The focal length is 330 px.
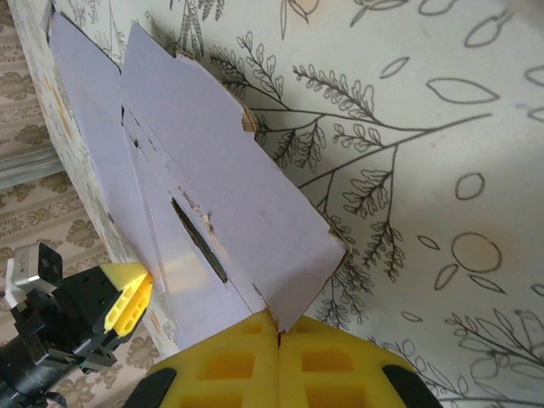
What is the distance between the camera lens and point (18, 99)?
0.57 m

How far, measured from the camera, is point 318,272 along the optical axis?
76 mm

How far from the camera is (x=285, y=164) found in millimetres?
101

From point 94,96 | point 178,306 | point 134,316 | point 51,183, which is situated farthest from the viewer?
point 51,183

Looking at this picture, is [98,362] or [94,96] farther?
[98,362]

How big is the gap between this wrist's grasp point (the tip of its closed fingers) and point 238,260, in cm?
2.3

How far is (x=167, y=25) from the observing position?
0.12 metres

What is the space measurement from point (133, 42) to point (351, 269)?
0.12 m

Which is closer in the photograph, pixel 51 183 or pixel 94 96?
pixel 94 96

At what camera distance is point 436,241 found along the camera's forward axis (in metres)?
0.07

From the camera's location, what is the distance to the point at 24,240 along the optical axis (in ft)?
2.18

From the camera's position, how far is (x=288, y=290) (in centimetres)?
8.2

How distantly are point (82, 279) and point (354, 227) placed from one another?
29.1 cm

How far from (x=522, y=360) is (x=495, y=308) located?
0.46 inches

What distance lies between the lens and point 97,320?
27.7 cm

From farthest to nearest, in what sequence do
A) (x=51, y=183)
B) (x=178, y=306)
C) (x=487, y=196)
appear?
1. (x=51, y=183)
2. (x=178, y=306)
3. (x=487, y=196)

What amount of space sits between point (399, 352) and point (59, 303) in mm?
297

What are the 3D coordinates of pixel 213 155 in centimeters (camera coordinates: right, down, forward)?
(-1.8, -1.5, 10.1)

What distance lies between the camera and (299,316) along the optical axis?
0.08m

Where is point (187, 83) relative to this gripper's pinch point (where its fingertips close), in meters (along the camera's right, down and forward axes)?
(-0.030, -0.075, 0.015)

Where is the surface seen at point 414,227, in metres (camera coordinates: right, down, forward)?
(0.031, 0.005, 0.073)

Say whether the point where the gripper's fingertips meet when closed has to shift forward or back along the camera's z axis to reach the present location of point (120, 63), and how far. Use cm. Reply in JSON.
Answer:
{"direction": "forward", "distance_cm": 8.6}

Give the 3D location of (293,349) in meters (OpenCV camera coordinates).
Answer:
(0.004, 0.031, 0.070)

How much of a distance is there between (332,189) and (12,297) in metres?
0.33

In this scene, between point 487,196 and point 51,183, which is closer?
point 487,196

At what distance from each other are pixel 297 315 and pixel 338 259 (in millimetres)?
19

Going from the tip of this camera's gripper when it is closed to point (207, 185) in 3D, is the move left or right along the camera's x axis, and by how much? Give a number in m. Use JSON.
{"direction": "left", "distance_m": 0.022}
